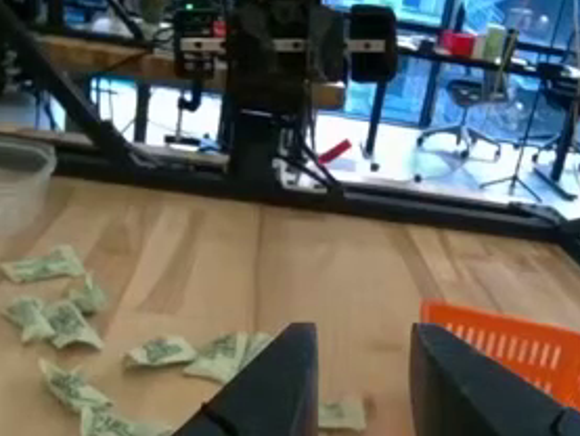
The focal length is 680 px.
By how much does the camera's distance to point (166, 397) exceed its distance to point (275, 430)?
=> roughly 32.7 centimeters
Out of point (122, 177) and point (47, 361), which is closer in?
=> point (47, 361)
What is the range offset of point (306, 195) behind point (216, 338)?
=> roughly 30.0 centimeters
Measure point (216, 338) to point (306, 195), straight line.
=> roughly 32.6 centimeters
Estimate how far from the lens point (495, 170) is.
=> roughly 411.7 centimeters
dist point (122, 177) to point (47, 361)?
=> roughly 38.1 centimeters
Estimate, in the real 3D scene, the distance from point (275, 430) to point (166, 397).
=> roughly 34.5 centimeters
